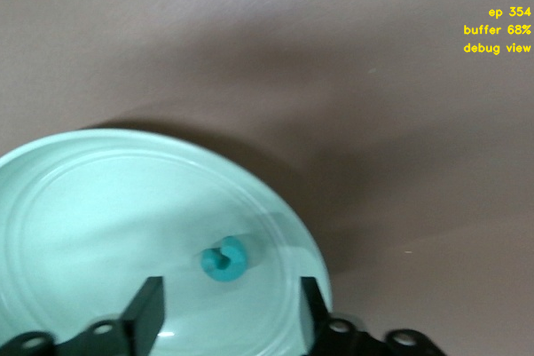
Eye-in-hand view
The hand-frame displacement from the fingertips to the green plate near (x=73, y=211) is 83 millimeters to the left, 35 millimeters up and 16 millimeters forward.
